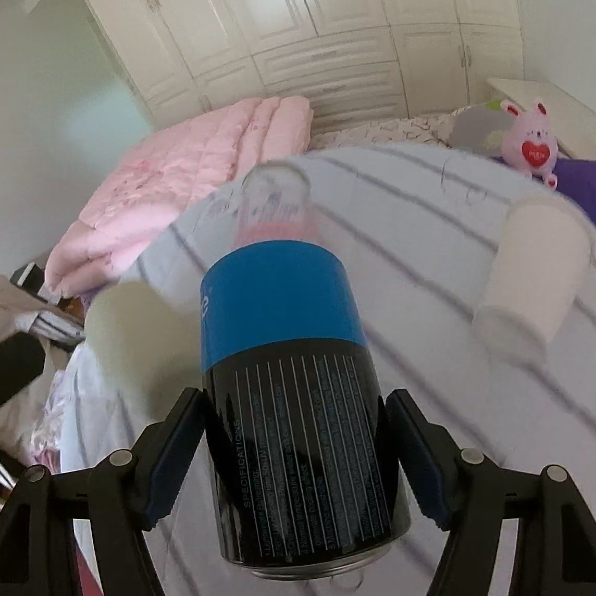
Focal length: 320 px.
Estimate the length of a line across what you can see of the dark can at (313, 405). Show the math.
Physical size: about 5.5 cm
Edges: (208, 422), (380, 395)
Apparent size = sqrt((380 - 208)^2 + (422 - 395)^2) = 174 px
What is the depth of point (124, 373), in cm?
18.7
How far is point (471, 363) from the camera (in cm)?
17.6
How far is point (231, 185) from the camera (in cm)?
39.5
